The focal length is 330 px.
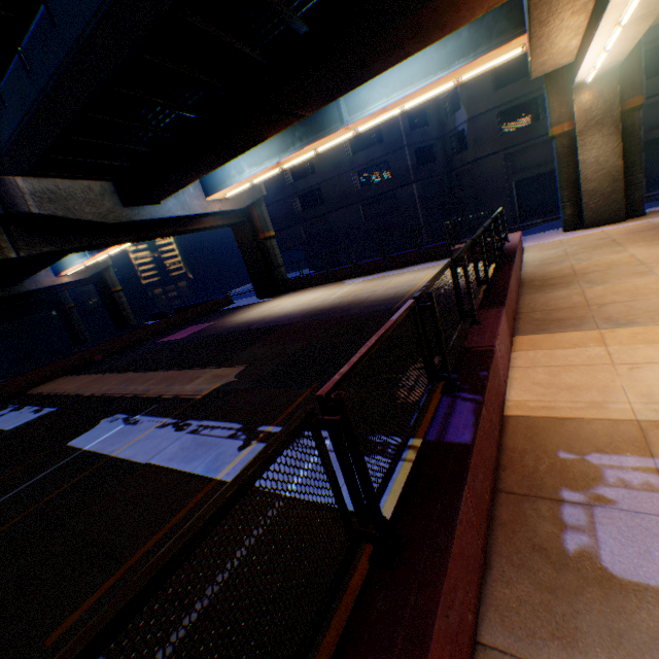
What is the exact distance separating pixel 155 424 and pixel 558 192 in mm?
19827

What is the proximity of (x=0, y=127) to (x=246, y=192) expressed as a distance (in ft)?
43.0

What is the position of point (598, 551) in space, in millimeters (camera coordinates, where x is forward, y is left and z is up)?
(2840, -2321, -1912)

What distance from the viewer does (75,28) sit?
927 cm

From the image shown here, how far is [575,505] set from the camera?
10.8 feet

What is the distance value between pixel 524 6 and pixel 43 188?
1873 centimetres

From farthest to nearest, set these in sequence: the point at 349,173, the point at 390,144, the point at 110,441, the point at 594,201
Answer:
1. the point at 349,173
2. the point at 390,144
3. the point at 594,201
4. the point at 110,441

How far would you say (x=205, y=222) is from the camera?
22.5 meters

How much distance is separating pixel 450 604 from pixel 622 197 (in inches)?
759

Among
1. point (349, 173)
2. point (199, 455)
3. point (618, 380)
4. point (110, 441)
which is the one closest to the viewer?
point (618, 380)

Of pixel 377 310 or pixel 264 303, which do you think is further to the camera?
pixel 264 303

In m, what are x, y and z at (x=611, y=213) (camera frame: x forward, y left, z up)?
(15.17, -12.97, 5.33)

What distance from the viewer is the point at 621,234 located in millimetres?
13047

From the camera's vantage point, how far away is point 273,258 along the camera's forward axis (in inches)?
1049

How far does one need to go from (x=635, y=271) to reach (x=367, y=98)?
12.1 meters

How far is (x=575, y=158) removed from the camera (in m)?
15.4

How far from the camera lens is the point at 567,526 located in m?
3.11

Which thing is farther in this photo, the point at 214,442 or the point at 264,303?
the point at 264,303

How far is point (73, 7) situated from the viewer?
29.7 feet

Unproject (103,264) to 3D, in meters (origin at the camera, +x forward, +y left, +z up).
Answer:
(39.44, 27.05, 7.83)

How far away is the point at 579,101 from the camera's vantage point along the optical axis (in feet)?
47.0

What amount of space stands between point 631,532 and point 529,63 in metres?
14.8

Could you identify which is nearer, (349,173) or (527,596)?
(527,596)
